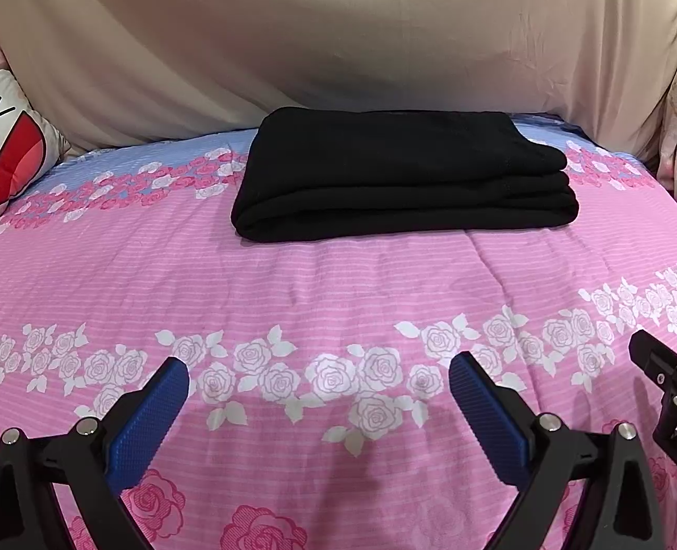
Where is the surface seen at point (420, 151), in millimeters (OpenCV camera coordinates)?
(70, -103, 249)

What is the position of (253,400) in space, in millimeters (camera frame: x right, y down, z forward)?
(-42, 63, 147)

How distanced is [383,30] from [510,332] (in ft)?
1.156

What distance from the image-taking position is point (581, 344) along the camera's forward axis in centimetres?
16.0

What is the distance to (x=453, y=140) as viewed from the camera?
274 mm

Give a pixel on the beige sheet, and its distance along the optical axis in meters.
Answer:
(318, 28), 0.295 meters

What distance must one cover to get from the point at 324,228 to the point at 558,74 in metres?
0.488

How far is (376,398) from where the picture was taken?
148 millimetres

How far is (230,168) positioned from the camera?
1.151 ft

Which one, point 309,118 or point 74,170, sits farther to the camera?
point 74,170

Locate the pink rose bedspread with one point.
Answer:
(318, 288)

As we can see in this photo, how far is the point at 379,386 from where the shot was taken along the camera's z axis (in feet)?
0.504

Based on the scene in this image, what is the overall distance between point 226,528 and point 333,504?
47 millimetres

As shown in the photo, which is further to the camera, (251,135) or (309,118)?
(251,135)

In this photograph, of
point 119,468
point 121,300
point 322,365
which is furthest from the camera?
point 121,300

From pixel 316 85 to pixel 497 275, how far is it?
340mm

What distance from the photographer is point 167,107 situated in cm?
39.0

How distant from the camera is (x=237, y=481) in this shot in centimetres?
11.5

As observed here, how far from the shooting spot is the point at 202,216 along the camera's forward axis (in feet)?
0.892
